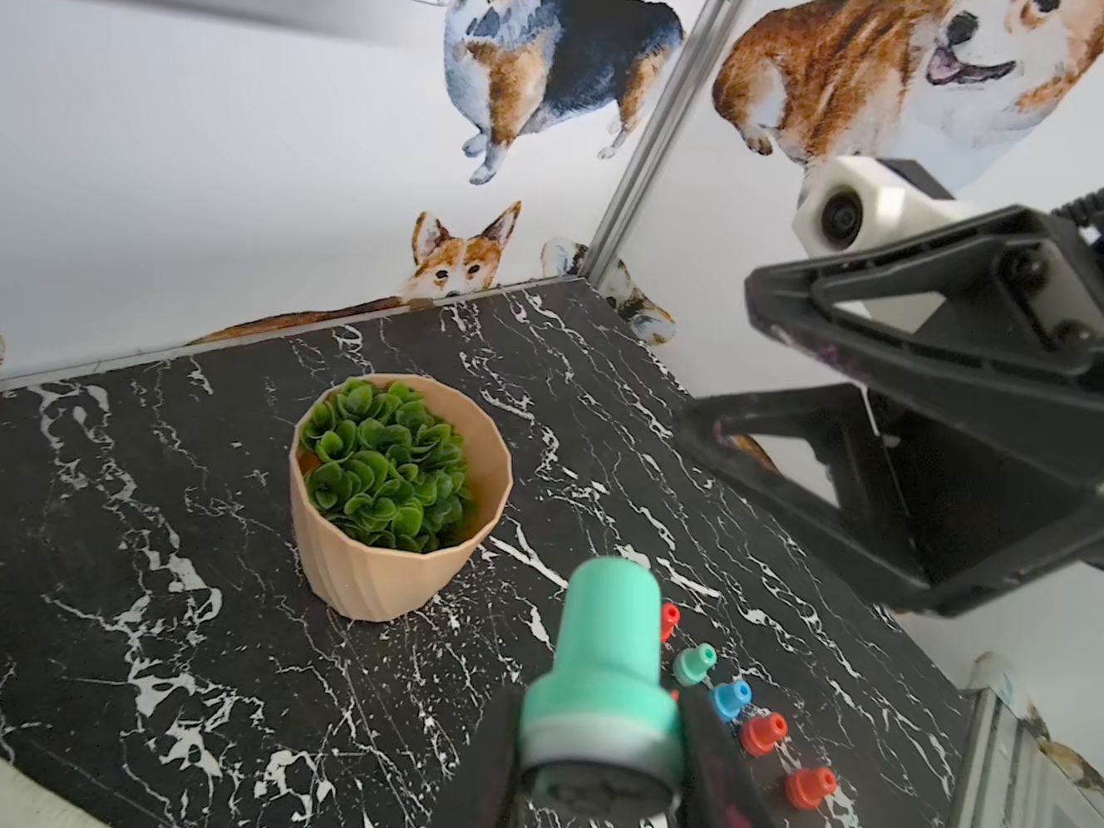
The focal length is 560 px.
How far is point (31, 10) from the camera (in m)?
0.299
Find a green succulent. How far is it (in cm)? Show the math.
Location: (389, 486)
Edge pixels: (307, 475), (463, 457)
Apparent size = sqrt((463 - 307)^2 + (475 - 457)^2) = 157 px
Real size ≈ 9.9 cm
Depth = focal length * real size / apparent size = 560 * 9.9 / 157 = 35.3 cm
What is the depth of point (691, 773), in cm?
7.6
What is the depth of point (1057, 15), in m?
0.482
